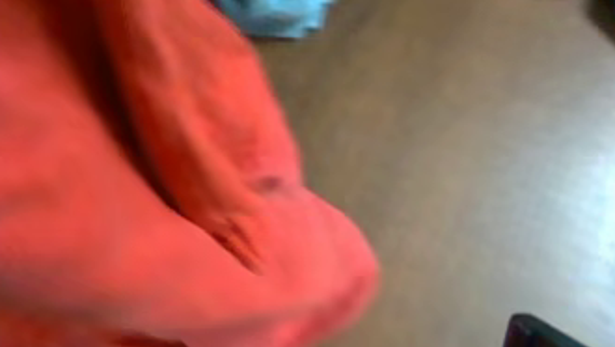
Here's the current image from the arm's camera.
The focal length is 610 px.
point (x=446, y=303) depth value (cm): 34.9
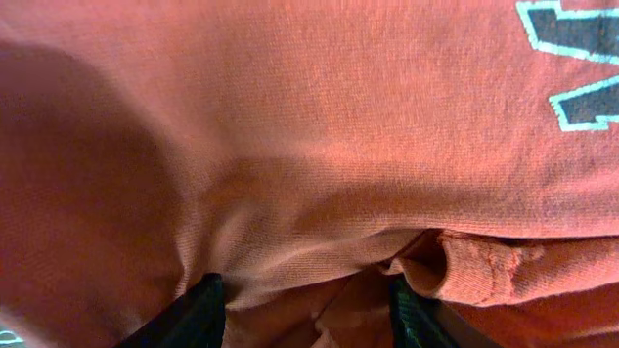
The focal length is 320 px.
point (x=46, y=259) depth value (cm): 7.6
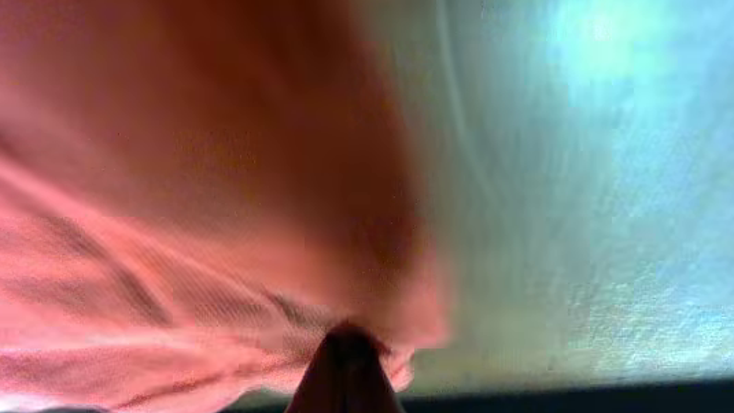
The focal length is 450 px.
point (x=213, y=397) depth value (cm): 14.8
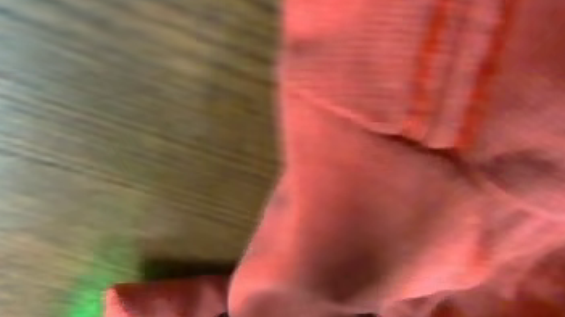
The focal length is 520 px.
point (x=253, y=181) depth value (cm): 8.9
